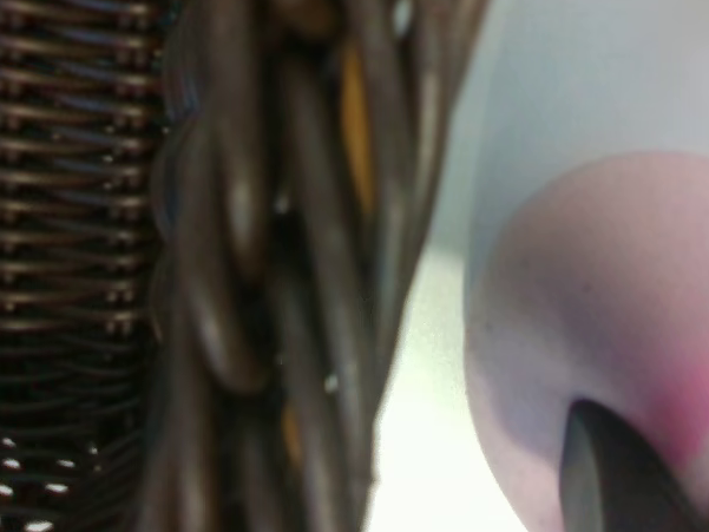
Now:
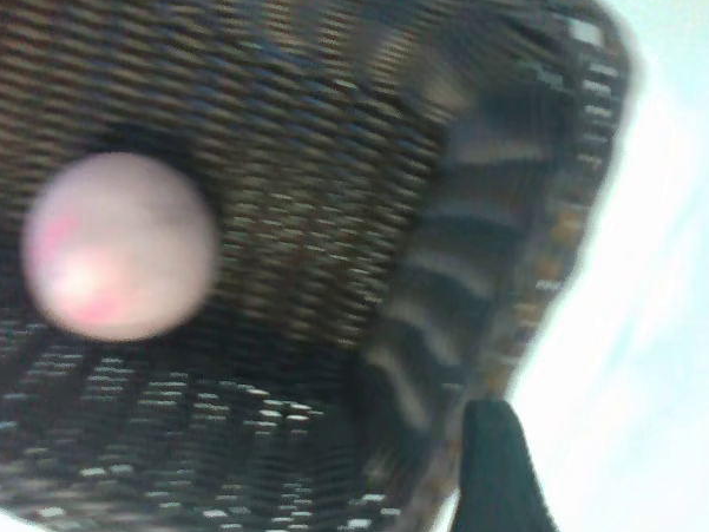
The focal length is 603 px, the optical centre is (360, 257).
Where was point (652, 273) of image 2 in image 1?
out of view
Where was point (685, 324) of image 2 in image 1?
out of view
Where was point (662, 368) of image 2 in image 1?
out of view
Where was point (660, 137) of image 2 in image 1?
out of view
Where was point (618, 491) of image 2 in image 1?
out of view
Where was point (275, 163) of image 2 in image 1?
out of view
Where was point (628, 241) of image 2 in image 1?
out of view
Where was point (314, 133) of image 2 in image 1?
out of view
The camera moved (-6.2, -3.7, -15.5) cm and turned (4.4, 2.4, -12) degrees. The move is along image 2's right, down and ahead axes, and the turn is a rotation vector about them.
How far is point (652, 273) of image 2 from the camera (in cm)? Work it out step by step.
Same point in image 1: out of view, so can't triangulate
Depth by eye ≈ 27.7 cm
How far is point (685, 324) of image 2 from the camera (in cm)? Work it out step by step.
Same point in image 1: out of view, so can't triangulate
Depth by eye ≈ 27.9 cm
